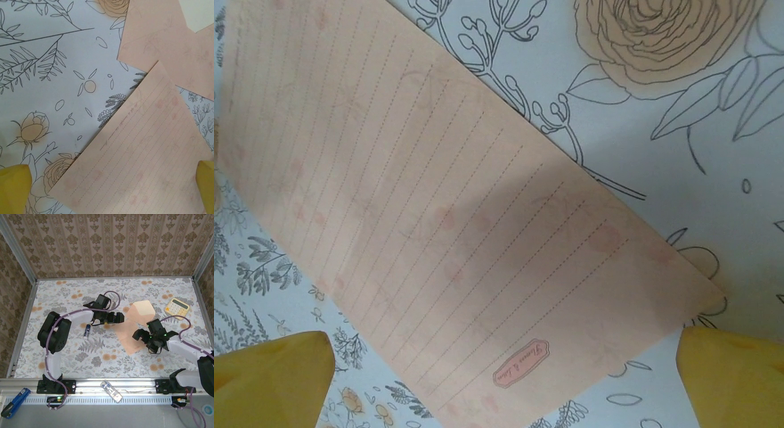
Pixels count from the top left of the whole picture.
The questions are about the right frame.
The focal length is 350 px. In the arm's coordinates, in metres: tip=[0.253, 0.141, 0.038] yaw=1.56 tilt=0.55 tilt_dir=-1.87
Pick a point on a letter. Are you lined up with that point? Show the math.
Letter: pixel (454, 222)
Going straight down, the gripper lands at: (544, 301)
Error right in the picture ≈ -0.034 m
Error up in the picture ≈ 0.023 m
Picture right, in the arm's axes = (cos(yaw), sin(yaw)) = (cos(1.56), sin(1.56)) = (0.011, 1.000)
Picture up, in the arm's axes = (-sin(yaw), cos(yaw)) = (-1.000, 0.011)
Move = error right * picture right + error up * picture up = -0.034 * (0.011, 1.000) + 0.023 * (-1.000, 0.011) = (-0.023, -0.034) m
Target = tip + move = (0.253, 0.141) + (-0.023, -0.034) = (0.230, 0.107) m
Length of the move = sqrt((-0.023)^2 + (-0.034)^2) = 0.041 m
Lined up (within 0.02 m)? 0.041 >= 0.02, so no
